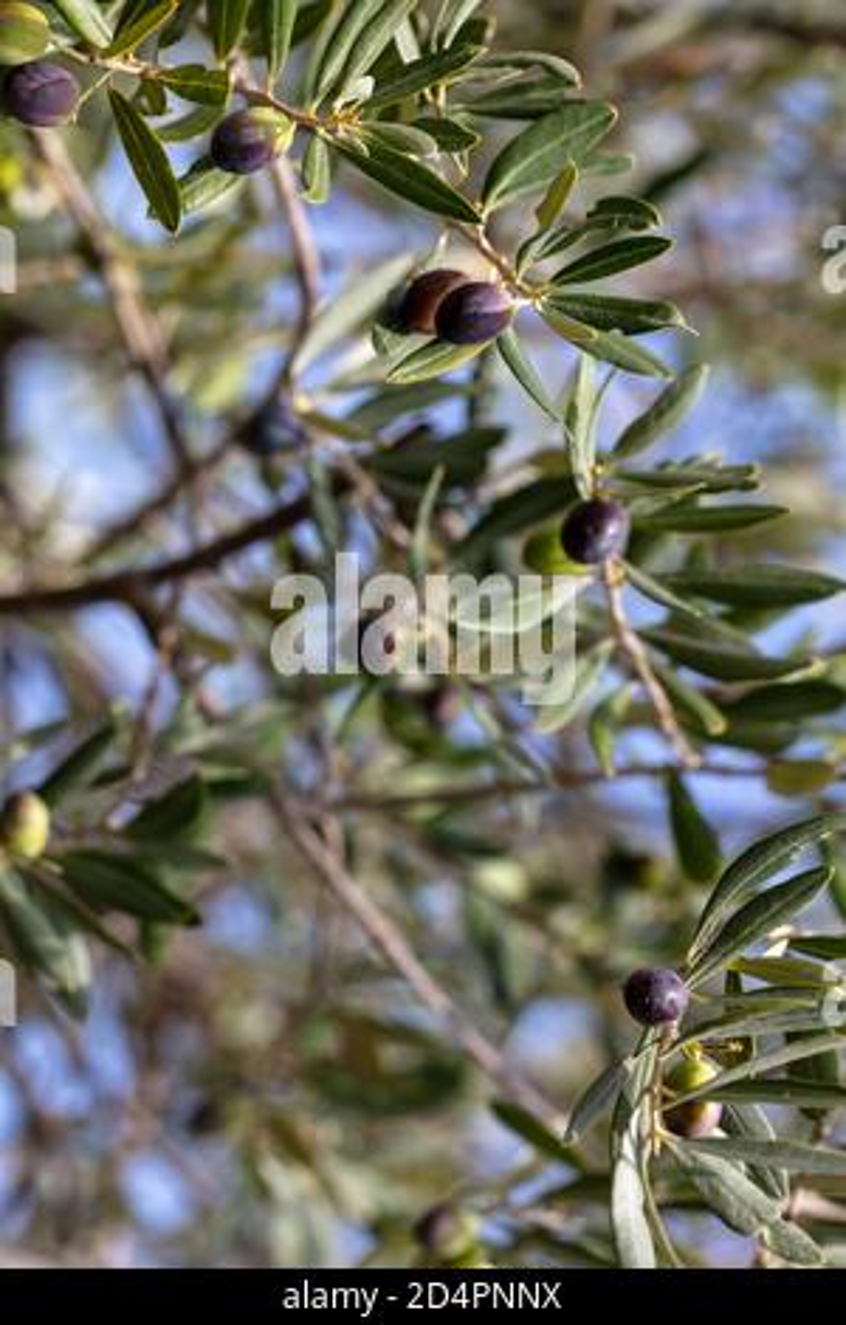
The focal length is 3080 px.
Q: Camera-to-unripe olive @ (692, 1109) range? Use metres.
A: About 0.720 m.
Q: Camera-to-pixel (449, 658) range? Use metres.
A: About 0.867 m.
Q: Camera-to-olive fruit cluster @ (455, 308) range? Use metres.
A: About 0.698 m.
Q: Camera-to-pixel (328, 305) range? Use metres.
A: About 0.924 m.
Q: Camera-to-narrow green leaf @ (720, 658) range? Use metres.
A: About 0.836 m.
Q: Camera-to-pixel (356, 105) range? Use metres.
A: About 0.707 m.
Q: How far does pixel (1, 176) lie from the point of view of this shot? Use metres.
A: About 1.007 m.
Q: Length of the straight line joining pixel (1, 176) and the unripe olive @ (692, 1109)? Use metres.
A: About 0.439 m.
